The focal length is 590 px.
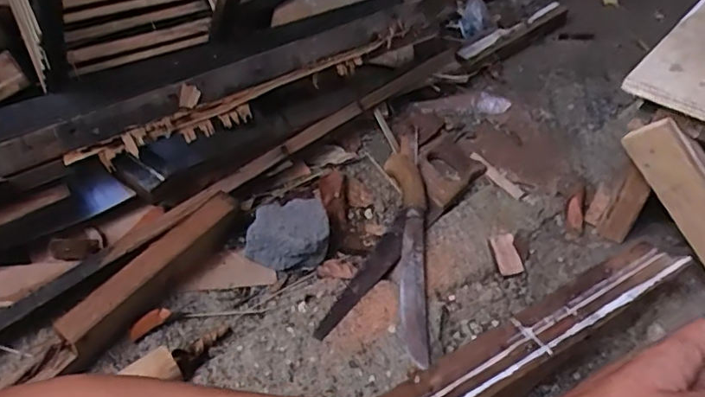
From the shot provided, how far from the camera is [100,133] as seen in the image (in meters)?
0.760

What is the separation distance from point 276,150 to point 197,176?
124 mm

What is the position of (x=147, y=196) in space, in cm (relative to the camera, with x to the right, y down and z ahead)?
(-28.7, -0.3, 79.8)

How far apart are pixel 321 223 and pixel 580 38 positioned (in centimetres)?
76.1

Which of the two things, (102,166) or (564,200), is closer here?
(102,166)

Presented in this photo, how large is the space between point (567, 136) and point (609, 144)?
66 mm

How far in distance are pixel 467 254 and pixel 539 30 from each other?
0.618m

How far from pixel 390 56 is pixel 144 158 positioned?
48.7 cm

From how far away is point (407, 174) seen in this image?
35.92 inches

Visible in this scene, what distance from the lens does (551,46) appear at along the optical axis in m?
1.249

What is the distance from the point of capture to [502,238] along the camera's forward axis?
0.848 m

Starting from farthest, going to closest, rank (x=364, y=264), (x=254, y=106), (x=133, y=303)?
(x=254, y=106) > (x=364, y=264) > (x=133, y=303)

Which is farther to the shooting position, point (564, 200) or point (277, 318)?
point (564, 200)

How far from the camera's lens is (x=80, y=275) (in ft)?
2.371

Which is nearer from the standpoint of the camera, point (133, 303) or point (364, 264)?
point (133, 303)

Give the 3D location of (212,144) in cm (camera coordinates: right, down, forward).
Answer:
(-20.5, -7.8, 84.5)

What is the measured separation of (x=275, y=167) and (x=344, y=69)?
18.2 cm

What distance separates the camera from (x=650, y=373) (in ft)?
0.932

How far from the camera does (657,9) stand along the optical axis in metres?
1.365

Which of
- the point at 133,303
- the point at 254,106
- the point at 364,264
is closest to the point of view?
the point at 133,303

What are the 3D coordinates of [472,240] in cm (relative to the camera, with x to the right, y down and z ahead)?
(17.0, 6.2, 86.1)

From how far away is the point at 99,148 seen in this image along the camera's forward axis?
75.1cm

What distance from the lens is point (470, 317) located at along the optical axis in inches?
31.40
